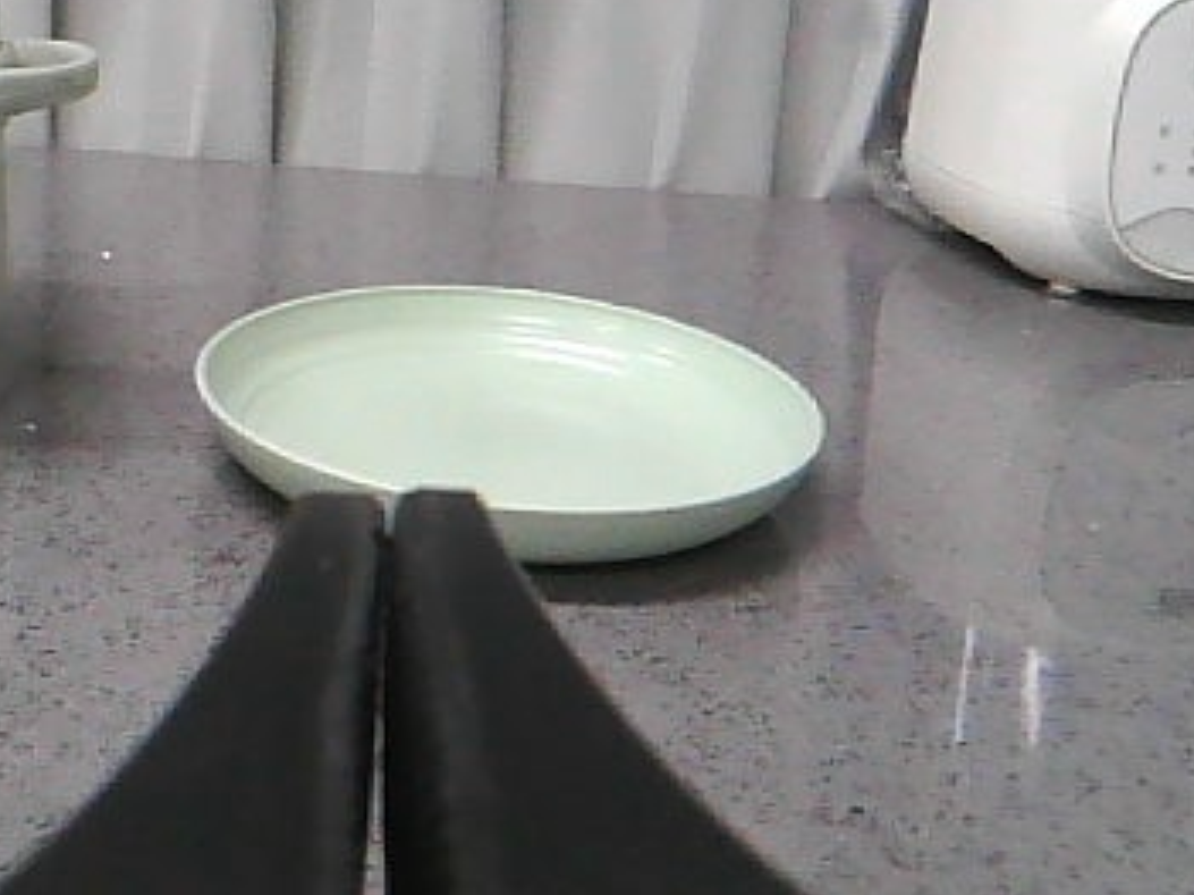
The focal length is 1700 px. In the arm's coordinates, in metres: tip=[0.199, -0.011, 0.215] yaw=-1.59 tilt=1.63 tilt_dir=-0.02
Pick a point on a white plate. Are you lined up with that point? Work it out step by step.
White plate: at (617, 433)
Where the gripper would land if lowered straight down: below the picture
Gap right in the picture ≈ 0.086 m
Gap up in the picture ≈ 0.405 m
Picture right, in the arm's axes = (cos(yaw), sin(yaw)) = (cos(-1.59), sin(-1.59)) = (-0.019, -1.000)
Picture up, in the arm's axes = (-sin(yaw), cos(yaw)) = (1.000, -0.019)
Move = gap right * picture right + gap up * picture up = 0.086 * (-0.019, -1.000) + 0.405 * (1.000, -0.019) = (0.403, -0.094) m
Target = tip + move = (0.199, -0.011) + (0.403, -0.094) = (0.602, -0.105) m
Distance to move = sqrt(0.403^2 + (-0.094)^2) = 0.414 m
Lined up (within 0.02 m)? 0.414 >= 0.02, so no
